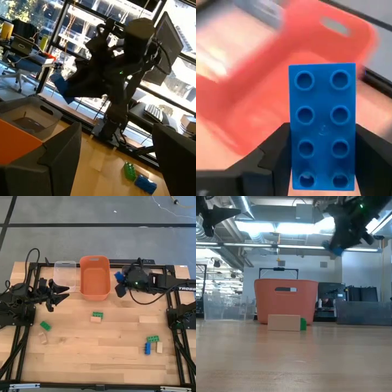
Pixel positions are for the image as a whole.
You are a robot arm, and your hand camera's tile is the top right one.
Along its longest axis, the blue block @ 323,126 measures sixty-one millimetres.
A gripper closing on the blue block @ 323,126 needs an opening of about thirty-one millimetres.
